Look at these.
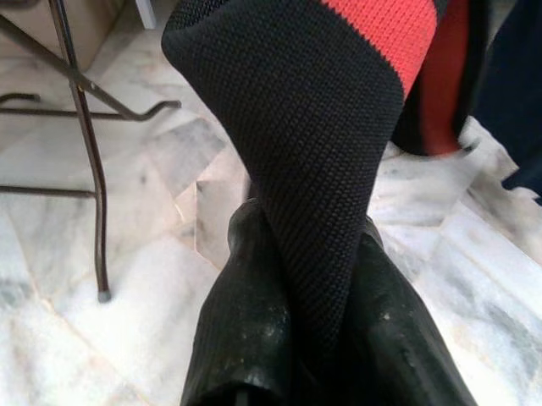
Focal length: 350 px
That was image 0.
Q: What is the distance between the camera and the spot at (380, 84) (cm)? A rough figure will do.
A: Approximately 6 cm.
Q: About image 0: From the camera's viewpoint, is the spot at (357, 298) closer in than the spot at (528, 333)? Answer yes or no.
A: Yes.
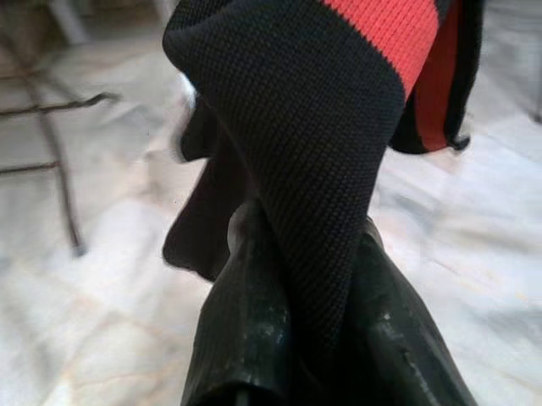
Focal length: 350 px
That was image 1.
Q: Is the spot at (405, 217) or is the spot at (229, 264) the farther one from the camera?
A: The spot at (405, 217).
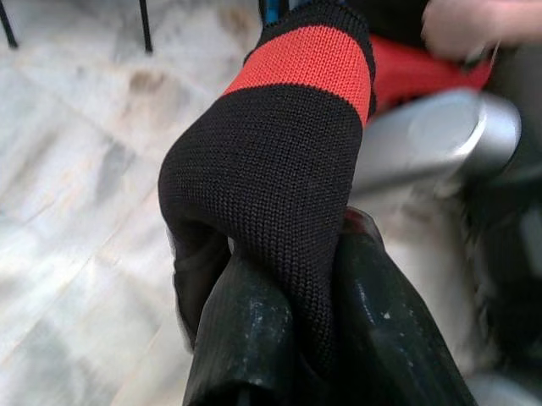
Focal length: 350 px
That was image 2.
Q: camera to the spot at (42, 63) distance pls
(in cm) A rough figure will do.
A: Approximately 101 cm.
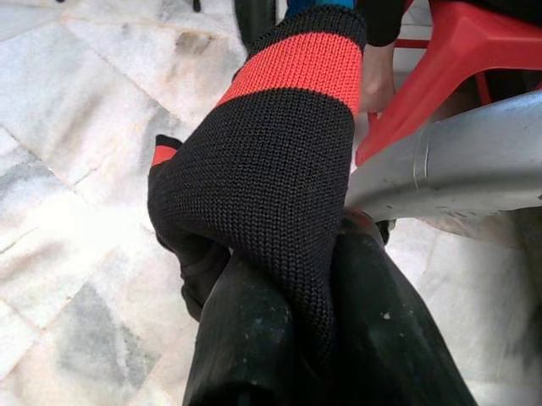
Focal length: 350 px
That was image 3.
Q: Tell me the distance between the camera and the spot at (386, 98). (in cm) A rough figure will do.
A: Approximately 78 cm.
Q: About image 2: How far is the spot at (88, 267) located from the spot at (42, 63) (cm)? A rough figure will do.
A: Approximately 65 cm.
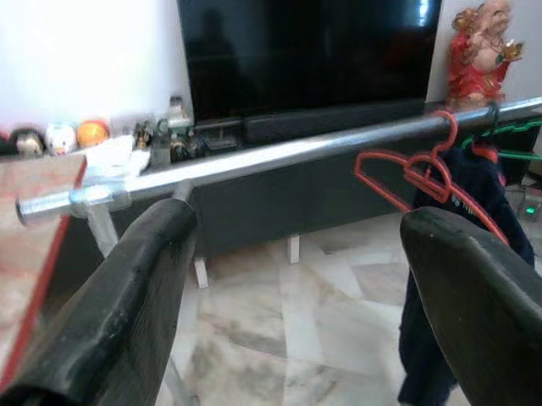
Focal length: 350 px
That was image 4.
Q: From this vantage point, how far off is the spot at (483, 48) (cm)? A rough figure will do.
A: Approximately 134 cm.
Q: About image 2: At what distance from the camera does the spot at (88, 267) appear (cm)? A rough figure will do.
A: Approximately 80 cm.
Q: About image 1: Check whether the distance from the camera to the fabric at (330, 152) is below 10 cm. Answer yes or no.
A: Yes.
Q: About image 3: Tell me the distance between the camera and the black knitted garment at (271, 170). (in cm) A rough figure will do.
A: Approximately 6 cm.
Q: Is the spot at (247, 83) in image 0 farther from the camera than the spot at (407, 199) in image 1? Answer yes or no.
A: No.
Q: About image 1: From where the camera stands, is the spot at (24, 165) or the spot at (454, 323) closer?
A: The spot at (454, 323).
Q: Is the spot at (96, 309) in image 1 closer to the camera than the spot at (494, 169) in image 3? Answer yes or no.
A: No.
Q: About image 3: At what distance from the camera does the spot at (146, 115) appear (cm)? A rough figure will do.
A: Approximately 89 cm.
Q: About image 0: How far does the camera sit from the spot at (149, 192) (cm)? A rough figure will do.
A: Approximately 87 cm.
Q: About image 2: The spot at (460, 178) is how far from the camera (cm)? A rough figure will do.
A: Approximately 28 cm.
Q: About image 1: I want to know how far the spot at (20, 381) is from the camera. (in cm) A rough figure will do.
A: Approximately 70 cm.
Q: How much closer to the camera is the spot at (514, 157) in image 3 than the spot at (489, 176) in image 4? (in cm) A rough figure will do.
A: 27 cm.
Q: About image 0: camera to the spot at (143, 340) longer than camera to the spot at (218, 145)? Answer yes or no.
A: No.
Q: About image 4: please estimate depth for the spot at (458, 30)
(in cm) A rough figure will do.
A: Approximately 139 cm.
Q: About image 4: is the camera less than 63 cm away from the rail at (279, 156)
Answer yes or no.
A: Yes.
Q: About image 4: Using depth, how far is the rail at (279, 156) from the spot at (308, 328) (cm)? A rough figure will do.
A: Approximately 92 cm.
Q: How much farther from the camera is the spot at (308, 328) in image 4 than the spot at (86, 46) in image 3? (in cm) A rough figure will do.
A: 19 cm.
